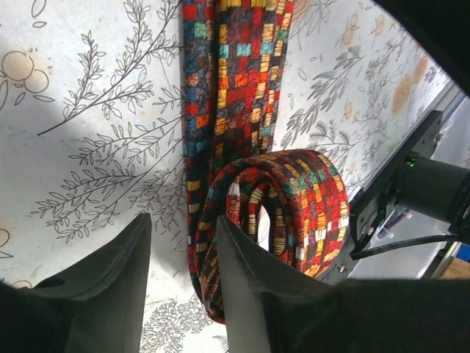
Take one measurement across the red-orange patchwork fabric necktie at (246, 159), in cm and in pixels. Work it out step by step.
Actual size ≈ 8.0 cm
Opposite edges: (186, 162), (326, 157)
Size in the image = sqrt((326 - 186)^2 + (162 - 157)^2) = 140 px
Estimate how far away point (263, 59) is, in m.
0.159
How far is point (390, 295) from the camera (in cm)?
3.3
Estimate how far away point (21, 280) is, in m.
0.136
